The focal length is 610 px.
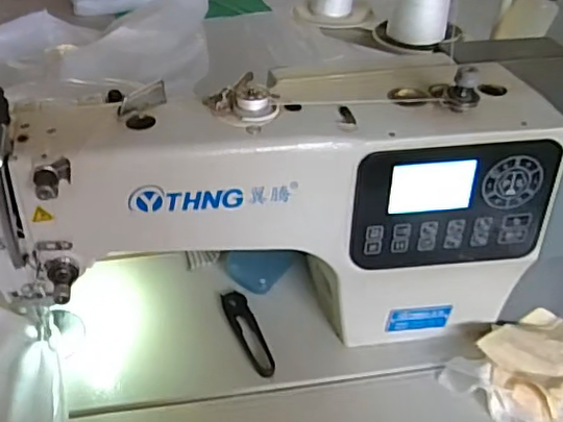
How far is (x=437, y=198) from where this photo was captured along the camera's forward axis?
473 millimetres

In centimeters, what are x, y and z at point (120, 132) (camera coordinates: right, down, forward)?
(-11.6, -5.6, 42.2)

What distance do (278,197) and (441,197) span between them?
12.1 cm

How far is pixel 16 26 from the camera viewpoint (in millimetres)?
2123

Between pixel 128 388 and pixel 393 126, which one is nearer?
pixel 393 126

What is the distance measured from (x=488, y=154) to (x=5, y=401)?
0.426m

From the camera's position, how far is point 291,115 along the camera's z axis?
17.73 inches

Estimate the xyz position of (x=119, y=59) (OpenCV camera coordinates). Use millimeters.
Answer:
(-500, -467, 1793)

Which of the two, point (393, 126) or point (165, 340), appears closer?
point (393, 126)

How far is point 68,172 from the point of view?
391 mm

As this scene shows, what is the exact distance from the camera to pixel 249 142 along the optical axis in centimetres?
43.0

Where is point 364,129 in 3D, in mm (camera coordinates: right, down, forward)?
(57, -59, 446)

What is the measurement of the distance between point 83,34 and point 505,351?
2134mm

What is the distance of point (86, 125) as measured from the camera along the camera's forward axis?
1.387 feet

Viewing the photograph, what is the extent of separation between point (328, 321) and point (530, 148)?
0.243 meters

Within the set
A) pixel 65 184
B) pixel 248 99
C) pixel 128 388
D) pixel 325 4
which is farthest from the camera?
pixel 325 4

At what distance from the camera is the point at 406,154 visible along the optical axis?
446mm

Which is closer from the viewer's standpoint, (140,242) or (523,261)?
(140,242)

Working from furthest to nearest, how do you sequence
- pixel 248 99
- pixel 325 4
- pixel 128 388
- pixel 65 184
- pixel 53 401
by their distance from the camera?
pixel 325 4 → pixel 128 388 → pixel 53 401 → pixel 248 99 → pixel 65 184

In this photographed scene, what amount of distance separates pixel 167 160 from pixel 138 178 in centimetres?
2.4

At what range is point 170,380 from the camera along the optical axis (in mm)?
546

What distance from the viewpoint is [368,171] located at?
1.476 feet

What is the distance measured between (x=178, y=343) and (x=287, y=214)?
19.3cm
